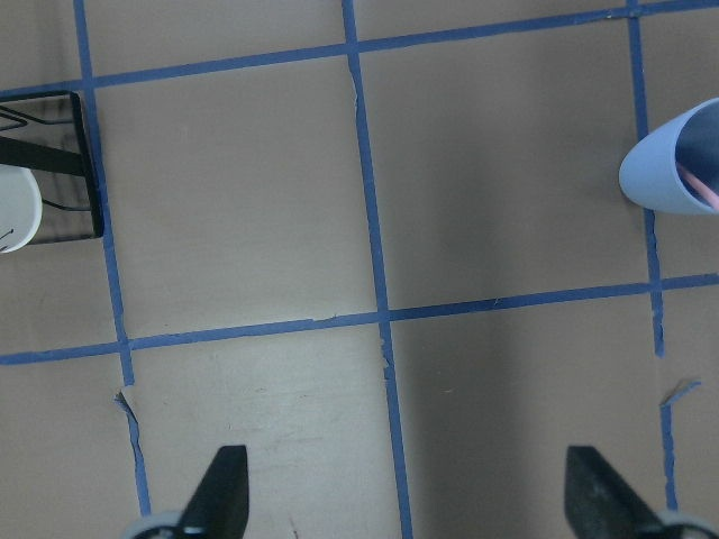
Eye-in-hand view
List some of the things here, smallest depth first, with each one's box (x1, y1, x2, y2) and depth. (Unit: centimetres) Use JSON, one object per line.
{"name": "white cup", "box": [0, 164, 43, 253], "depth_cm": 38.9}
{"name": "light blue cup", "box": [619, 98, 719, 214], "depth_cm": 39.0}
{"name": "black wire rack", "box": [0, 91, 103, 244], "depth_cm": 46.6}

